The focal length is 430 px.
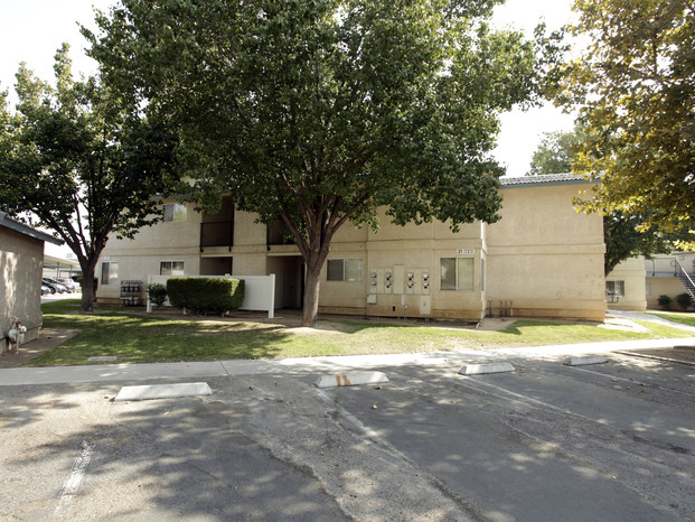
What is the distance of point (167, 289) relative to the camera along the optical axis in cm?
1852

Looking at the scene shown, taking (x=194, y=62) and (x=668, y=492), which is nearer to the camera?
(x=668, y=492)

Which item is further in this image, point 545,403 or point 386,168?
point 386,168

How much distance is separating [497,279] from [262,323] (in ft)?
36.2

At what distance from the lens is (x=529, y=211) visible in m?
19.5

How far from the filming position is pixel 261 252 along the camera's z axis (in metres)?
21.0

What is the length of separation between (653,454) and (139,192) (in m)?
18.8

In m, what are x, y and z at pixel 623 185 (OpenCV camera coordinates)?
(6.98, -1.91, 10.83)

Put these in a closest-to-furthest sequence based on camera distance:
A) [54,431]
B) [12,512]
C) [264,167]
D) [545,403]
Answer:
[12,512] < [54,431] < [545,403] < [264,167]

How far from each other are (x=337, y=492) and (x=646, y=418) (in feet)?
15.3

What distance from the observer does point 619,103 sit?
10.6 meters

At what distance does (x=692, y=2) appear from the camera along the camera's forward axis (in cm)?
874

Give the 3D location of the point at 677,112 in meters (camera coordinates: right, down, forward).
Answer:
(7.13, -3.20, 9.26)

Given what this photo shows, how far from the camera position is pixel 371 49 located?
11.3 meters

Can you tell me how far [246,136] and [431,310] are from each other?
992 cm

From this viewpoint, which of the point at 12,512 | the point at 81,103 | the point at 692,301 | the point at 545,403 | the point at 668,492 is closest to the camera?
the point at 12,512

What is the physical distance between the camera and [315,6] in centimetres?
1029

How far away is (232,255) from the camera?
21.6 metres

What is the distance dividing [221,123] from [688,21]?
11595mm

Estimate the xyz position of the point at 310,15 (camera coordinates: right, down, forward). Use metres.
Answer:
(-0.90, -6.00, 10.43)

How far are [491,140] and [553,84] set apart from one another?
249 centimetres

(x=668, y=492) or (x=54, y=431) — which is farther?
(x=54, y=431)

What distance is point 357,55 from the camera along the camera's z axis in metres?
11.6
